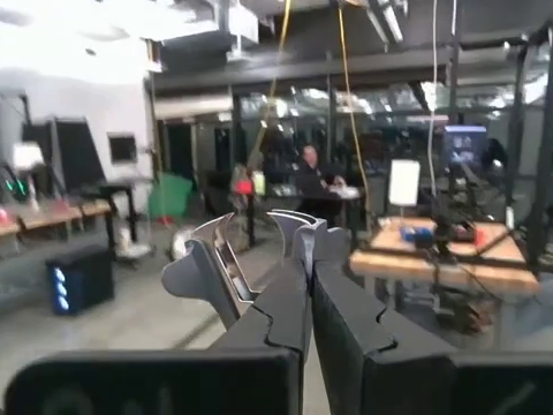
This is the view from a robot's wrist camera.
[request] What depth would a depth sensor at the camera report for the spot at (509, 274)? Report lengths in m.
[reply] 1.50
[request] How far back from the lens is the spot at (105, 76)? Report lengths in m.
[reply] 5.00
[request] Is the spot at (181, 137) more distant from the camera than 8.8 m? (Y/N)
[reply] N.
